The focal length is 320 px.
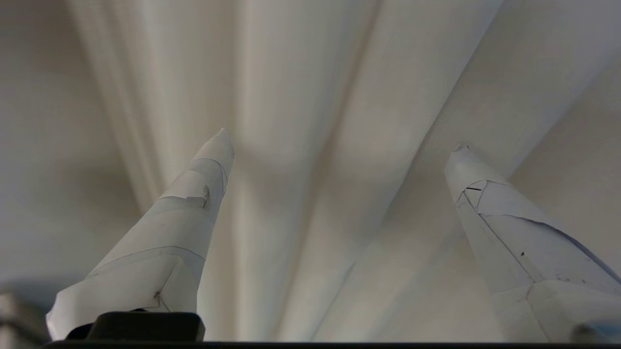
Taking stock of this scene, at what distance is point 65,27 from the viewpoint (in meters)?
0.46

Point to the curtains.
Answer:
(300, 87)

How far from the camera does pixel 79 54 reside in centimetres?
47.4

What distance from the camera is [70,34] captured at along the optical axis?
0.46 meters
